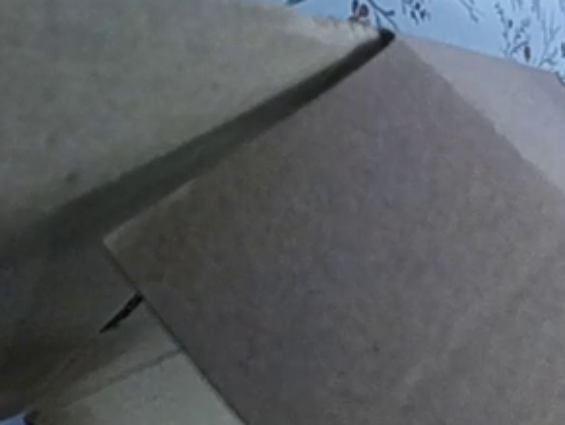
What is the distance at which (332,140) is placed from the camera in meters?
0.069

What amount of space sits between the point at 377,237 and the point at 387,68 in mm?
20

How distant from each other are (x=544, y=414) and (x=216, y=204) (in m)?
0.039

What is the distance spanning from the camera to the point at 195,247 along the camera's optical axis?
6.4 cm

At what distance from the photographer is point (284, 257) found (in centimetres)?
6.4

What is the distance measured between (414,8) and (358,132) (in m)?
0.227

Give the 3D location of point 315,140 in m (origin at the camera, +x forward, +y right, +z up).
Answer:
(0.069, 0.003, 0.007)

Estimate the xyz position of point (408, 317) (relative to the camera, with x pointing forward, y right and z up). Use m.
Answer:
(0.062, 0.012, -0.010)

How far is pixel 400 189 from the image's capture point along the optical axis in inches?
2.62

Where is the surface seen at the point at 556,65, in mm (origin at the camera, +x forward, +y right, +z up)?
(434, 195, 99)

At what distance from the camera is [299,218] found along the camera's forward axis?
0.065 metres

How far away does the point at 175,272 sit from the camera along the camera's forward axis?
0.063m

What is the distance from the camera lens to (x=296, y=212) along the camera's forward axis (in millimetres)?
66

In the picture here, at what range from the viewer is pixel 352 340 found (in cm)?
6.1

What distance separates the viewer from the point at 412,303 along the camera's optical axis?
0.062 m

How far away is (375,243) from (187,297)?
0.062 feet

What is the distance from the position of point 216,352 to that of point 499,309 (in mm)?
28
